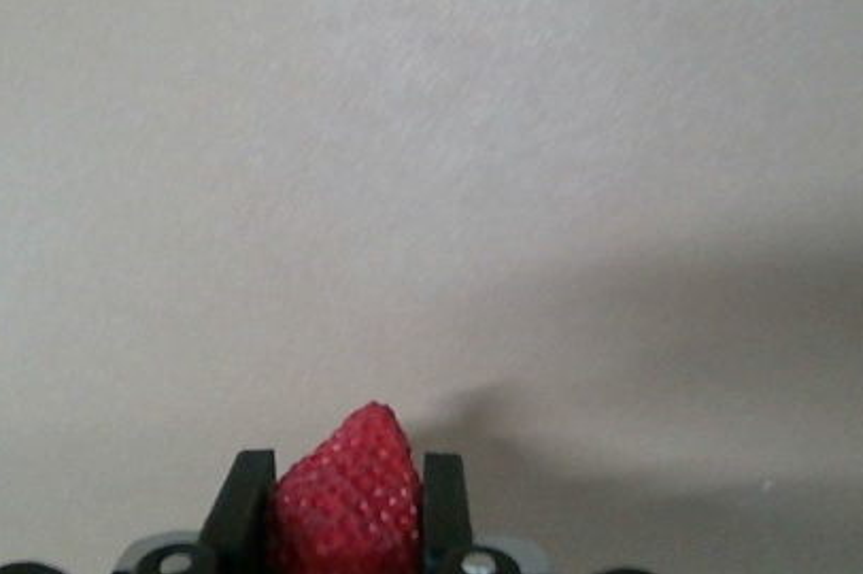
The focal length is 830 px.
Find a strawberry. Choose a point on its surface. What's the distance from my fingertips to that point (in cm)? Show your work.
Where the fingertips would meet: at (352, 502), depth ≈ 16.4 cm
Strawberry: at (345, 524), depth ≈ 12.6 cm
Forward = object depth - fingertip depth = 12.6 - 16.4 = -3.8 cm
Right of the fingertips ≈ 0.1 cm
Down from the fingertips ≈ -1.0 cm
Total distance = sqrt(forward^2 + right^2 + down^2) = sqrt((-3.8)^2 + 0.1^2 + (-1.0)^2) = 3.9 cm
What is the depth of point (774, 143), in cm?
15.8
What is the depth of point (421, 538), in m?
0.133
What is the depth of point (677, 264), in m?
0.164
